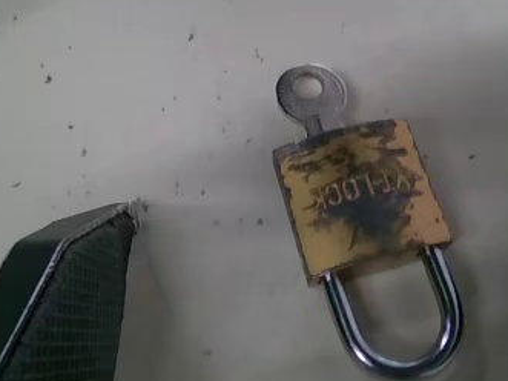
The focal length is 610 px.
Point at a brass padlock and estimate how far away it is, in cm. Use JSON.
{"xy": [359, 197], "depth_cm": 9.5}
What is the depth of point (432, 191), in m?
0.096
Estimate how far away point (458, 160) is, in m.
0.106
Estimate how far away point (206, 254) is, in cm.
10.4
